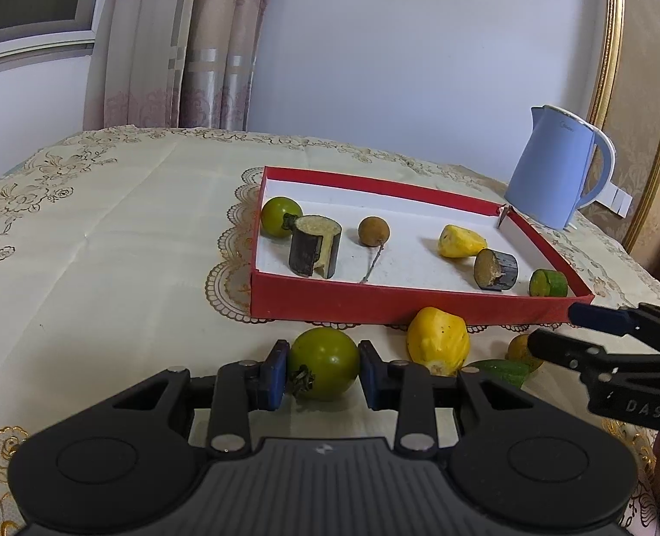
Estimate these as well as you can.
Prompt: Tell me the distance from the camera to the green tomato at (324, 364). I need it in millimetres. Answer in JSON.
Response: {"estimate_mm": 128}

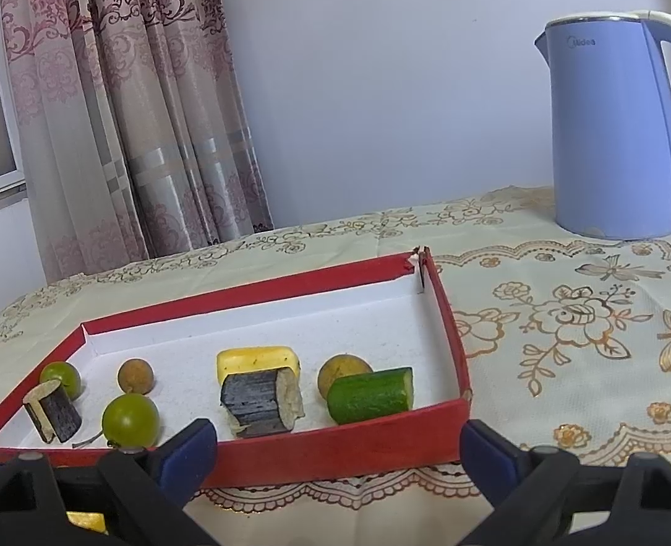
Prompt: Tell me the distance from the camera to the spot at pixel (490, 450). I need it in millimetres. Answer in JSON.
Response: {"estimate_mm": 102}

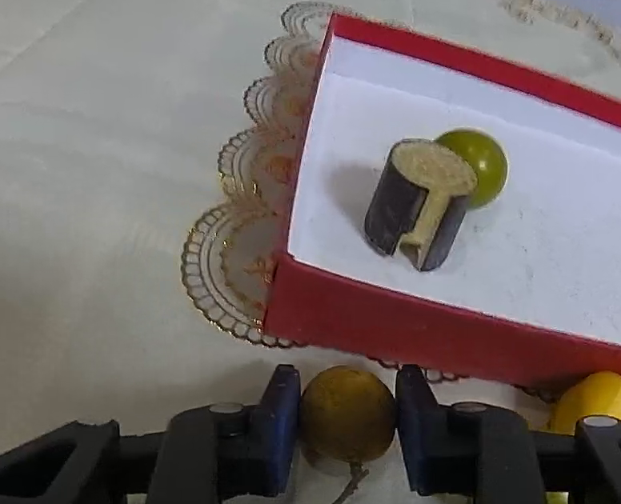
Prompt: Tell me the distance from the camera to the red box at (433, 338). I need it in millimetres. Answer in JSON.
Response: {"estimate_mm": 173}

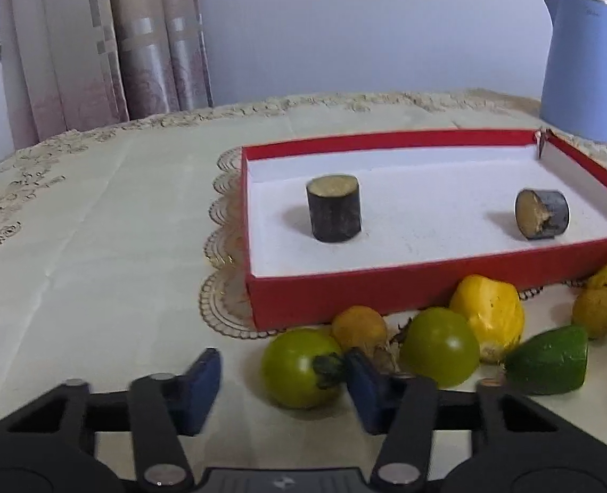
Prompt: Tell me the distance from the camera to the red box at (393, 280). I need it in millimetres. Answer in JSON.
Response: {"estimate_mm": 187}

